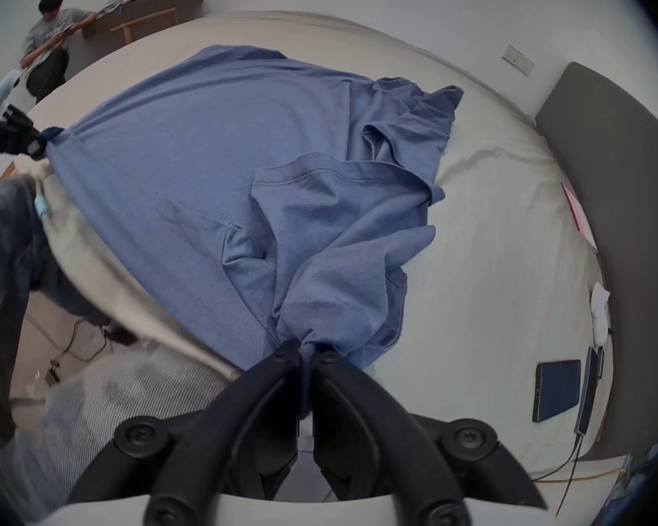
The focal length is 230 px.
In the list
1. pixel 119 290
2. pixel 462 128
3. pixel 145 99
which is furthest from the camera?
pixel 462 128

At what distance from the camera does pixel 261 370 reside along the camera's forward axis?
0.264 ft

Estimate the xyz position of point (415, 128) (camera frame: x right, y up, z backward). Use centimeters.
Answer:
(11.1, 16.4, -24.3)

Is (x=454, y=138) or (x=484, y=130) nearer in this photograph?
(x=454, y=138)

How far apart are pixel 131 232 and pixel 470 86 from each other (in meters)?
1.075

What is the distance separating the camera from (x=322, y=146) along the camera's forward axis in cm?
20.9

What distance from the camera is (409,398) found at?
145 mm

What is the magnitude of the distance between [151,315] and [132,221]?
0.085 m

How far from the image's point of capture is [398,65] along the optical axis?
0.459 meters

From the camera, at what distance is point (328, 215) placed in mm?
165

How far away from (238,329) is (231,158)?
153 millimetres

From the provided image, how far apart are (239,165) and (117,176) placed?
0.140 metres

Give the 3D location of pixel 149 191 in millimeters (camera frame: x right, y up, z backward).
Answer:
(-162, 63, -159)

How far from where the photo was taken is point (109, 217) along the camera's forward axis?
5.39 inches

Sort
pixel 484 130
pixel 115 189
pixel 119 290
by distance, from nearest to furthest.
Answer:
pixel 119 290 < pixel 115 189 < pixel 484 130

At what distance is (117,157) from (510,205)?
520 mm

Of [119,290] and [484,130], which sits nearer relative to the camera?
[119,290]

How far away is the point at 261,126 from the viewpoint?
0.210 meters

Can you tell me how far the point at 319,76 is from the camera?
28.9 centimetres

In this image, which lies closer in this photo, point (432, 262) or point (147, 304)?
point (147, 304)

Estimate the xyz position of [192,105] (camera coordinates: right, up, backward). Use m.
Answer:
(-0.174, 0.205, -0.216)

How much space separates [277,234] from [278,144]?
112 mm

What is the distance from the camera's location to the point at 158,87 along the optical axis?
0.764 ft
